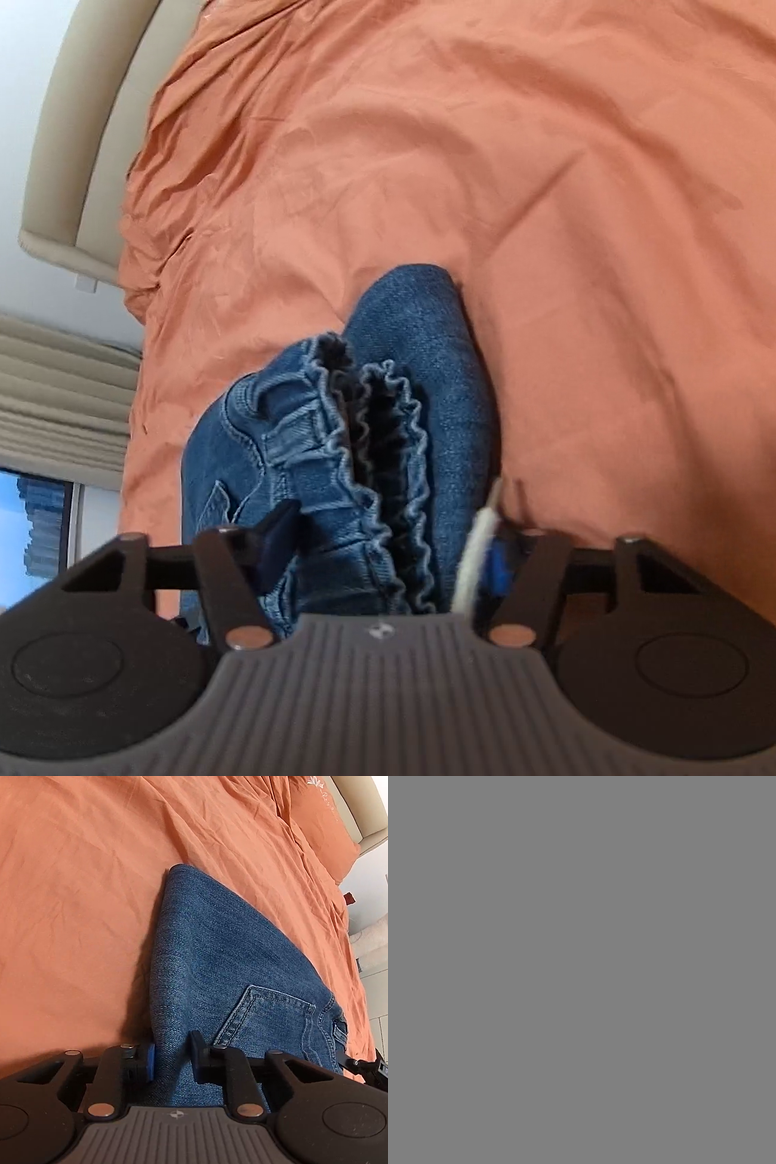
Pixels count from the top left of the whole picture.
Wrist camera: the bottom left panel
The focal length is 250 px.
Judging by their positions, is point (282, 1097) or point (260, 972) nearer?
point (282, 1097)

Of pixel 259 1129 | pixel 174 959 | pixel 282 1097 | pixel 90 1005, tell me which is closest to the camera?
pixel 259 1129

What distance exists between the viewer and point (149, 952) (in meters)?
0.166

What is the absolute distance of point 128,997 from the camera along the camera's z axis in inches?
5.71

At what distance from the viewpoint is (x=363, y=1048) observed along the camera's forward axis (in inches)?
23.06

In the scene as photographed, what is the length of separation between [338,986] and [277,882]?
11.79 inches

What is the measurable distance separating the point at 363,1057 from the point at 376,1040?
63.94 inches

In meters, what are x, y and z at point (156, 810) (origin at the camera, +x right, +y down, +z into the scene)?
(-0.032, -0.152, 0.202)

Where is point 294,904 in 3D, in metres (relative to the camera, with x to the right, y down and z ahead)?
(0.193, -0.125, 0.442)

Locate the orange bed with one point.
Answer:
(39, 885)

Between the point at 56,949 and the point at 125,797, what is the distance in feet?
0.522

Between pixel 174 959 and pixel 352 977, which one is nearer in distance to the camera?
pixel 174 959

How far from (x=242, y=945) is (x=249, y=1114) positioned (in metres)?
0.153

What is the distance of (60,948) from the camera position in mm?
122

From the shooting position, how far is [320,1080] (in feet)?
0.256

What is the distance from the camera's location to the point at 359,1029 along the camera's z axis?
0.573 metres

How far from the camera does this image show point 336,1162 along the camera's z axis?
3.6 centimetres

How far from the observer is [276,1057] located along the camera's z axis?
9.4 centimetres
